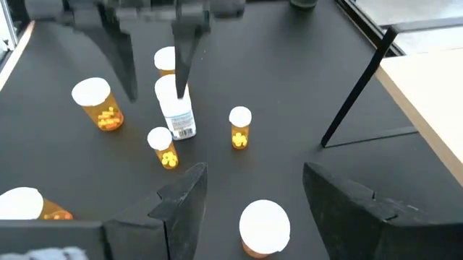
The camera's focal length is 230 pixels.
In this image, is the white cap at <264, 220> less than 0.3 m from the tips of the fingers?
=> yes
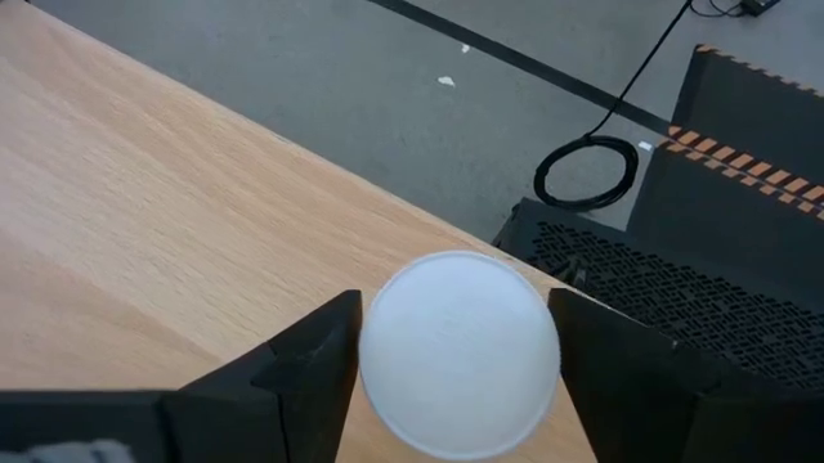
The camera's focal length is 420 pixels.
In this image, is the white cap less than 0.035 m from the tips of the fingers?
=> yes
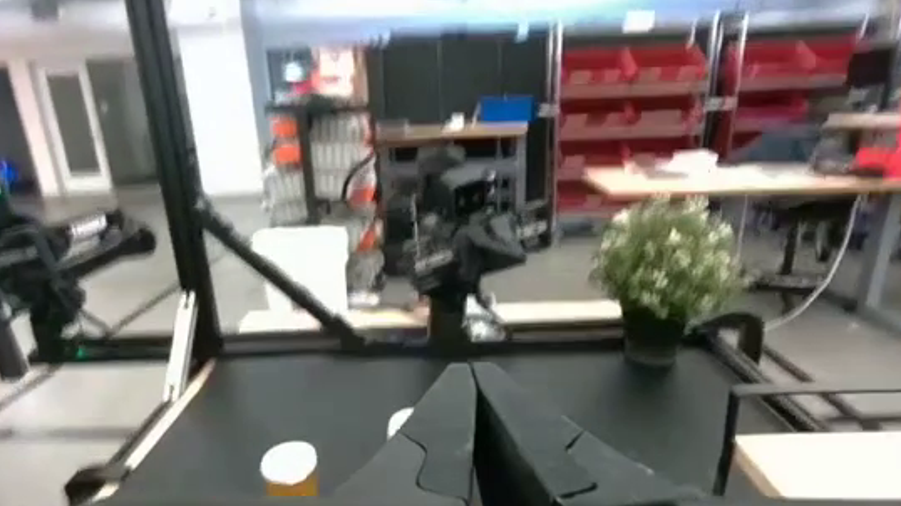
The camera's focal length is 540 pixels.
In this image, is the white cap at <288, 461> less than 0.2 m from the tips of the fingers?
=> no
